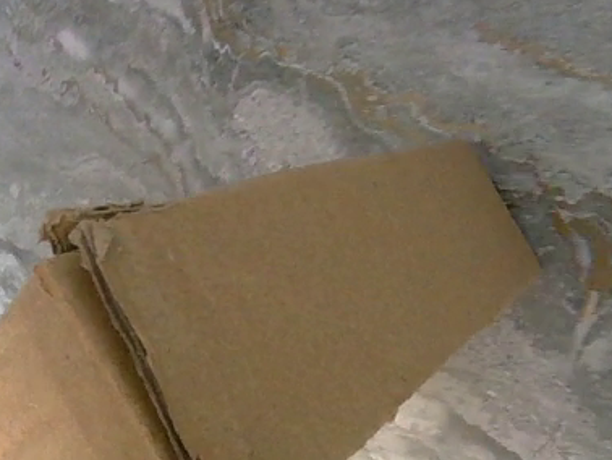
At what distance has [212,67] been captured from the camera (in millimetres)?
291

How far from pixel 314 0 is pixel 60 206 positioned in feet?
0.684

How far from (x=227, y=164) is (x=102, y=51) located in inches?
4.44

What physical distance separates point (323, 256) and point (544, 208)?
0.111 m

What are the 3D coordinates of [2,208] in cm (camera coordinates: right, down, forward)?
(-21.1, -1.6, 42.1)

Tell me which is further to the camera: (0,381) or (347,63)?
(347,63)

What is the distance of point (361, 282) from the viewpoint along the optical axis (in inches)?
5.03

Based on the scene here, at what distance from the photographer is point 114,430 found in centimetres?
8.7

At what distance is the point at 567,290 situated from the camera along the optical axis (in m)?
0.205

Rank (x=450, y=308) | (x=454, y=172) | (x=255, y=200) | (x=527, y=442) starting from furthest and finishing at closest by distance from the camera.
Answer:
(x=527, y=442) → (x=454, y=172) → (x=450, y=308) → (x=255, y=200)

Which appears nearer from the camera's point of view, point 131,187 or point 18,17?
point 131,187

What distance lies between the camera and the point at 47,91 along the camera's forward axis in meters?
0.375

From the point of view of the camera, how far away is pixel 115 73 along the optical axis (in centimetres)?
33.4

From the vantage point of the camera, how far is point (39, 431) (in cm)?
9.9

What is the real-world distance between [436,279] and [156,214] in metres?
0.078

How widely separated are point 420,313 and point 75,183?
280 mm

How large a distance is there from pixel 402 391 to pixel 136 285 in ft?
0.194

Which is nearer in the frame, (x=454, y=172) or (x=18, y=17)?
(x=454, y=172)

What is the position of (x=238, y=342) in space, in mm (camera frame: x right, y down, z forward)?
(-10, 17, 97)

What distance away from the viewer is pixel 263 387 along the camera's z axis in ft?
0.316

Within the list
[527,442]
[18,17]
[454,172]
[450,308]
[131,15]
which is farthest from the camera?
[18,17]

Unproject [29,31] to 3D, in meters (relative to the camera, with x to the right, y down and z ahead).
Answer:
(-0.171, -0.123, 0.383)

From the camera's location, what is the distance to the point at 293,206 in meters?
0.123
